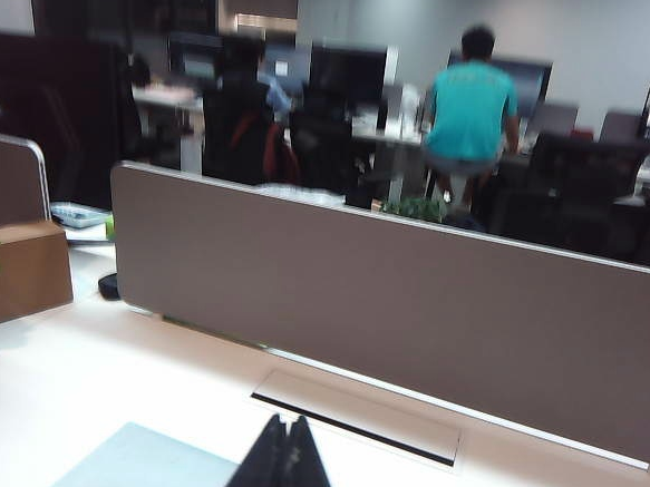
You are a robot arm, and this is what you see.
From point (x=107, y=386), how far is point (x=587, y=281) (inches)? 32.7
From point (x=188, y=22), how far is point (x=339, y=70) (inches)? 86.2
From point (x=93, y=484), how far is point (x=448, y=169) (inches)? 106.4
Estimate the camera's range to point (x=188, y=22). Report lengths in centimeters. 516.4
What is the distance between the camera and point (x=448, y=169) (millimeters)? 3066
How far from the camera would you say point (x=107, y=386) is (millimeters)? 934
